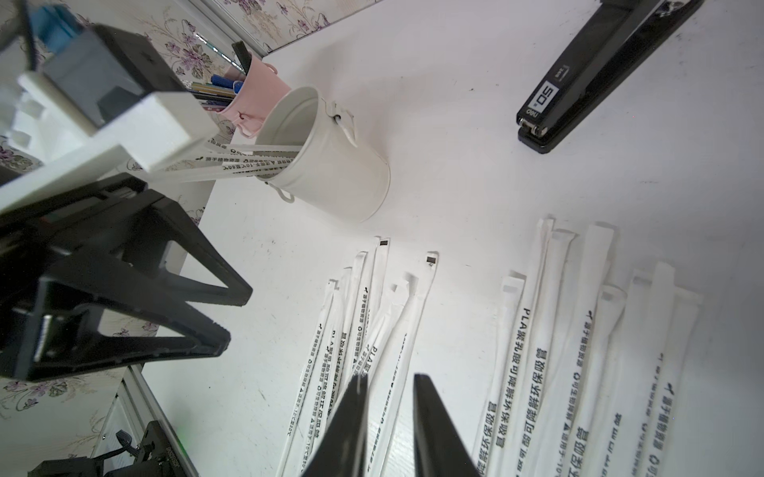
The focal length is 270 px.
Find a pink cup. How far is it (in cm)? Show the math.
Position in the image: (264, 88)
Endpoints: (233, 123), (275, 68)
Size in pixels = √((275 - 233)² + (123 - 68)²) = 69 px
True size ≈ 9.6 cm
Distance from the camera = focal length × true size / size in pixels = 270 × 9.6 / 69 = 37.6 cm
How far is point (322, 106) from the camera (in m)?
0.23
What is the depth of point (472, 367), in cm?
21.4
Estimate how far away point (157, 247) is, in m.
0.17
